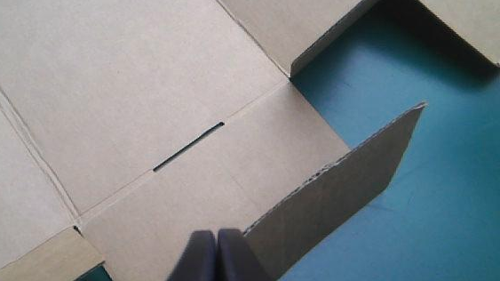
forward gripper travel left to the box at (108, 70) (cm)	22
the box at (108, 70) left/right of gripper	left
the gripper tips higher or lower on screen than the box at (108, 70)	lower
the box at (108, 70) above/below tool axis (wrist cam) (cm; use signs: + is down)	-1
